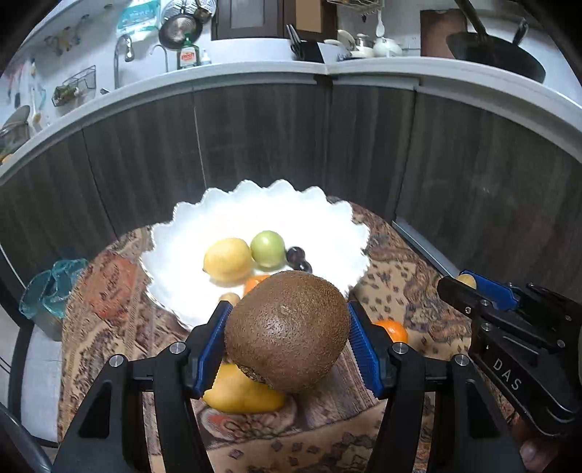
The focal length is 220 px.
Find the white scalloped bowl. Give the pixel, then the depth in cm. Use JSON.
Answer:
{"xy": [338, 226], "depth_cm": 30.8}

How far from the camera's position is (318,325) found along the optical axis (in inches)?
3.55

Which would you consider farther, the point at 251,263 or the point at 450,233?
the point at 450,233

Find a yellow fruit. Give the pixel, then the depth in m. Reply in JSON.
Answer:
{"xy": [244, 395], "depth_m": 0.151}

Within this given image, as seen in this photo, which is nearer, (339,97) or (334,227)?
(334,227)

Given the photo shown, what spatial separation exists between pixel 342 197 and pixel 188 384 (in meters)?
0.740

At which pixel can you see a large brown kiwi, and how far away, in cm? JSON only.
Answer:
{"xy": [287, 331], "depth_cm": 8.7}

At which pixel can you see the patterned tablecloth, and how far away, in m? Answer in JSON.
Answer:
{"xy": [397, 255], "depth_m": 0.324}

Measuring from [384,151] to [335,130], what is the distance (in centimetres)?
25.3

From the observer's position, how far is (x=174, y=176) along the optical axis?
25.04 inches

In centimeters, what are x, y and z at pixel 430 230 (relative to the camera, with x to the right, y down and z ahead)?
(30.6, -3.7, 41.2)

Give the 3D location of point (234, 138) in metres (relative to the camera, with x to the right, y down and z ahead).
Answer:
(-0.171, -0.344, 0.637)

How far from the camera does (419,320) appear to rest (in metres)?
0.229

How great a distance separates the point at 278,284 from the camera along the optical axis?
10.2cm

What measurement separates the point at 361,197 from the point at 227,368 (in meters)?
0.589

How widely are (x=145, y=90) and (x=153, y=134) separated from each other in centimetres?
14.9

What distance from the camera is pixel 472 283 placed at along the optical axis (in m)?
0.128

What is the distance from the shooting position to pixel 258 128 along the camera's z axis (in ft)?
2.100

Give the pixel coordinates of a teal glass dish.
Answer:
(51, 287)

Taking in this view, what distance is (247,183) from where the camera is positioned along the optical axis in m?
0.367

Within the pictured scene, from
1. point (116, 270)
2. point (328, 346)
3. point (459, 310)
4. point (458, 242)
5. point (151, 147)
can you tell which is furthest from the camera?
point (151, 147)

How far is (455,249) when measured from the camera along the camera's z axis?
0.353 metres
